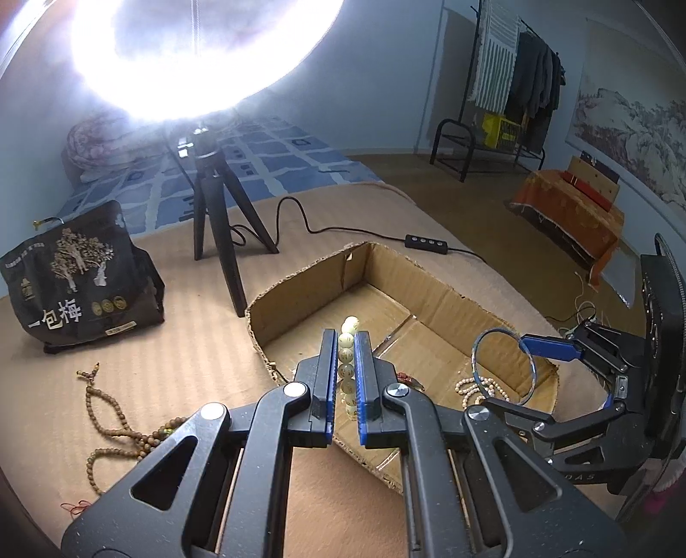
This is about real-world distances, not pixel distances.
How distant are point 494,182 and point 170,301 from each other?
6.924 ft

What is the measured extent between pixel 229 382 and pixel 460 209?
4.427ft

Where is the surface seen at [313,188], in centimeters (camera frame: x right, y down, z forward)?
(-6.3, -16.7, 51.7)

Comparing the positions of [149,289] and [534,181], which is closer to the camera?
[149,289]

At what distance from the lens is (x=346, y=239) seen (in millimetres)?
403

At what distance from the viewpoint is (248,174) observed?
0.599m

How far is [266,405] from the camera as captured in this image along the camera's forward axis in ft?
0.226

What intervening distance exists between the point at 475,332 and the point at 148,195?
2.340 ft

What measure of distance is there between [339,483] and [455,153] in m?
2.465

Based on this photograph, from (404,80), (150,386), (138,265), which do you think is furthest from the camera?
(404,80)

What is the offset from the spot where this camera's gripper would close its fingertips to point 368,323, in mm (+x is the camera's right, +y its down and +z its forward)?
(27, 21, 147)

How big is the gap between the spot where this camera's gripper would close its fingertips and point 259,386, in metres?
0.138

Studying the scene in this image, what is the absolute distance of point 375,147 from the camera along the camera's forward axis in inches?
69.80

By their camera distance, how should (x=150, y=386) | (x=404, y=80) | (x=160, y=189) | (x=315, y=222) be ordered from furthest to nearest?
1. (x=404, y=80)
2. (x=160, y=189)
3. (x=315, y=222)
4. (x=150, y=386)

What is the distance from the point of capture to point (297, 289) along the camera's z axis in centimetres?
25.0

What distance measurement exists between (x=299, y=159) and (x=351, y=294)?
0.540 m

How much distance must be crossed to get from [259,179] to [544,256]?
1.299m

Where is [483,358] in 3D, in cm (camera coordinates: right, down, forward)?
(14.7, 9.2, 24.1)

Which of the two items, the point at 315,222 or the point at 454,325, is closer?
the point at 454,325

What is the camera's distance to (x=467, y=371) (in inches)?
9.41

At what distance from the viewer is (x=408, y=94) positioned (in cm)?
155.8

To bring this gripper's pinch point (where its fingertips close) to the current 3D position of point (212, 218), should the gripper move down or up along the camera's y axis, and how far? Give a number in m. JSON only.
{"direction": "up", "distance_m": 0.088}

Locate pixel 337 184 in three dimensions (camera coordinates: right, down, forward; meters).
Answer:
(-0.015, -0.184, 0.546)

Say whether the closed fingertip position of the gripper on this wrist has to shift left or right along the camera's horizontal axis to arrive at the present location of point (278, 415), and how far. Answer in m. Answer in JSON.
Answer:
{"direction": "left", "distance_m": 0.018}

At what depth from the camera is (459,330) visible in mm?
255

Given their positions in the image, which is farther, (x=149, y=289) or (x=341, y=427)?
(x=149, y=289)

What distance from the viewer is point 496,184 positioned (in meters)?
1.684
